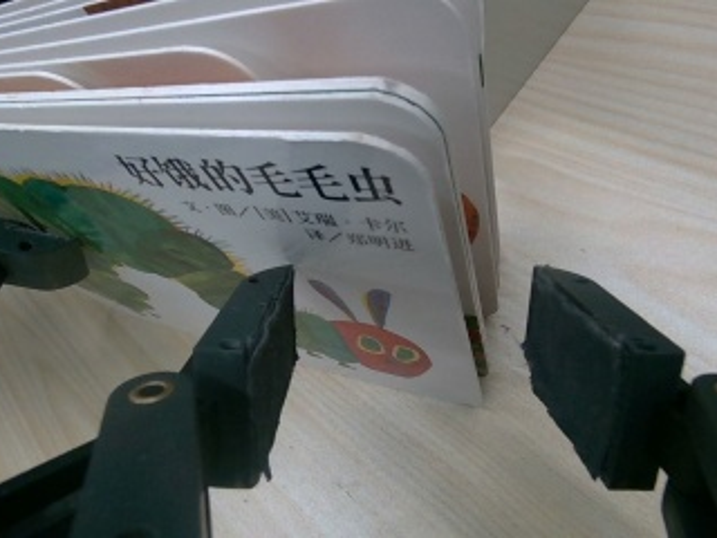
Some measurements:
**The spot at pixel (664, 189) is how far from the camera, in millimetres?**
180 mm.

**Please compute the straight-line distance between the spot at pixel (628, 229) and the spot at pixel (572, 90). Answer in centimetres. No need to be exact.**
7 cm.

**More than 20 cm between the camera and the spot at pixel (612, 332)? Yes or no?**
No.

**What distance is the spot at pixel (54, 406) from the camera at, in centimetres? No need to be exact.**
22 cm.

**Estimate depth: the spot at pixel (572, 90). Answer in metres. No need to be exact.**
0.21 m.

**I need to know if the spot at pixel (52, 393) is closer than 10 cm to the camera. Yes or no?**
No.

